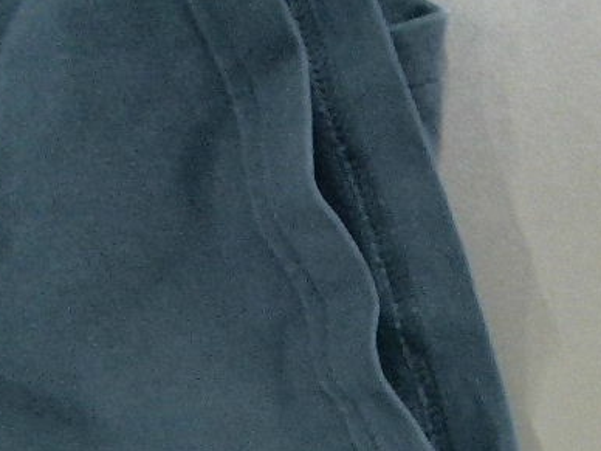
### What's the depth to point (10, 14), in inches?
7.4 in

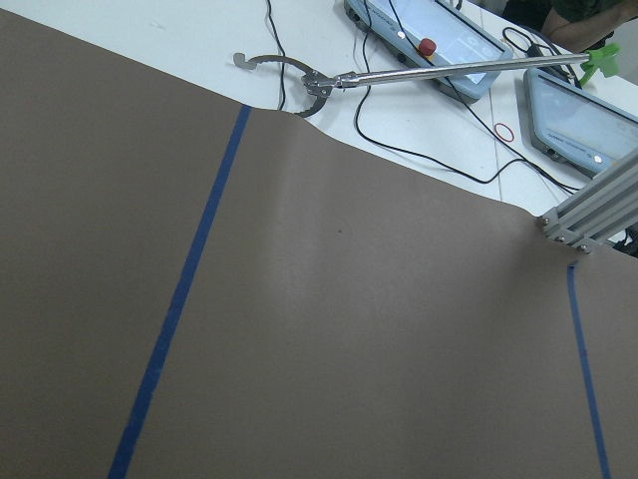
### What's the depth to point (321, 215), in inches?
17.4 in

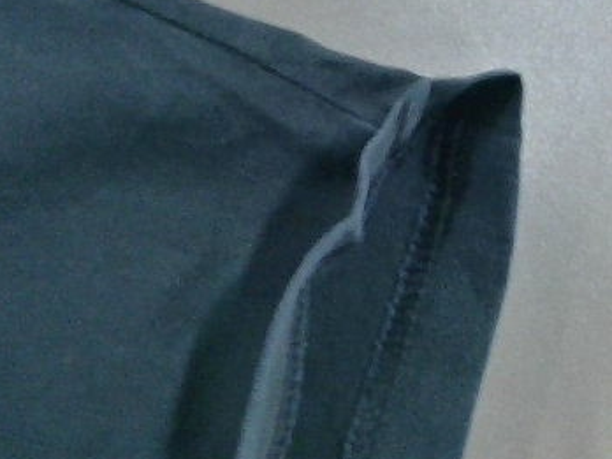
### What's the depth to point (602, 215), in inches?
7.2 in

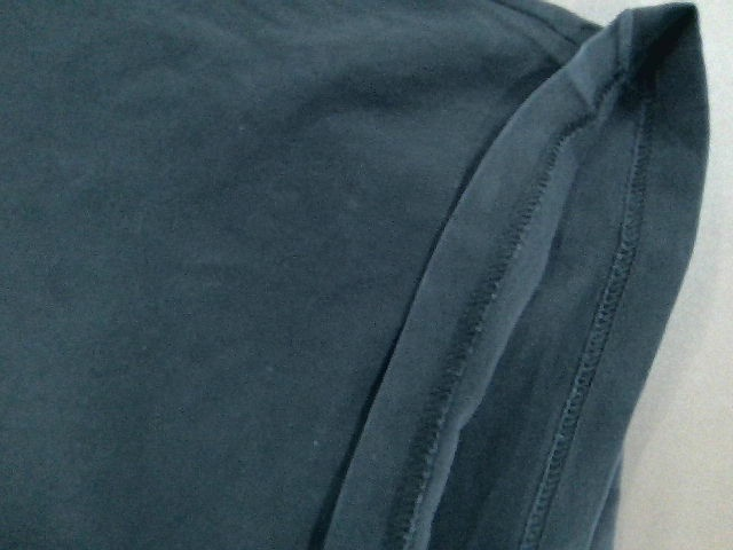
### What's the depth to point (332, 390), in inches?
6.3 in

